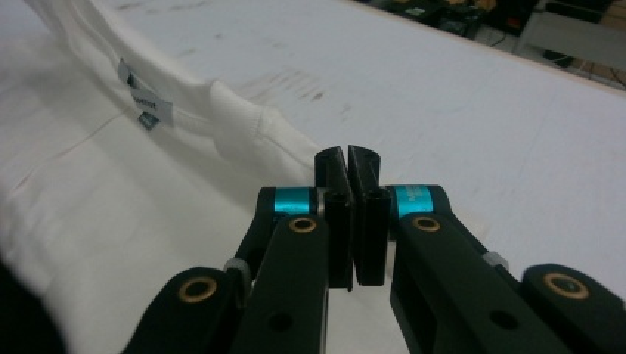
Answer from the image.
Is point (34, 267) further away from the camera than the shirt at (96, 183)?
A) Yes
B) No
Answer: B) No
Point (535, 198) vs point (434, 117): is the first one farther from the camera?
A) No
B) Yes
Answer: A) No
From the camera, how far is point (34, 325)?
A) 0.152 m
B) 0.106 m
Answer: A) 0.152 m
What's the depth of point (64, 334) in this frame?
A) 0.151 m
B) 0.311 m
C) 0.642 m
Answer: A) 0.151 m
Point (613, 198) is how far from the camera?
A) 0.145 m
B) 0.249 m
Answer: B) 0.249 m
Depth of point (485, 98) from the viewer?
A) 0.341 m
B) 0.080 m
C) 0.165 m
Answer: A) 0.341 m
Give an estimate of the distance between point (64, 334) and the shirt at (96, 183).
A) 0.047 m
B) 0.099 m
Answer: B) 0.099 m
